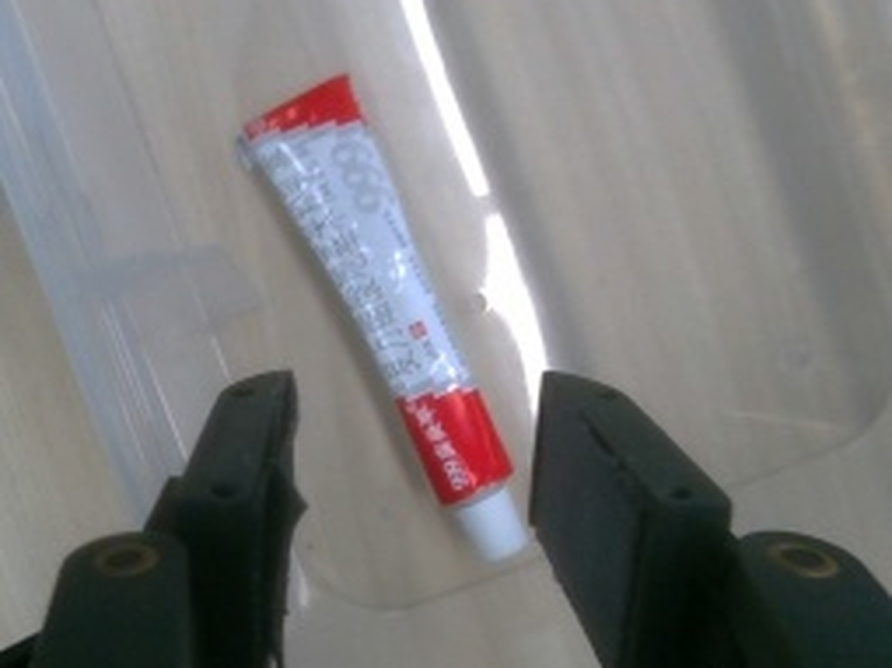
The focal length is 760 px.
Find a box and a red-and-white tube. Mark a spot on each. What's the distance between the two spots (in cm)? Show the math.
Box: at (739, 162), depth ≈ 20.7 cm
Red-and-white tube: at (313, 145), depth ≈ 19.3 cm
Difference in the image plane ≈ 11.6 cm
Depth difference = 20.7 − 19.3 = 1.4 cm
Distance = √(difference in the image plane² + depth difference²) = √(11.6² + 1.4²) = 11.7 cm
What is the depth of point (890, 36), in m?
0.21
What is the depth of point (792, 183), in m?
0.21
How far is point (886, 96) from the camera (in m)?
0.21
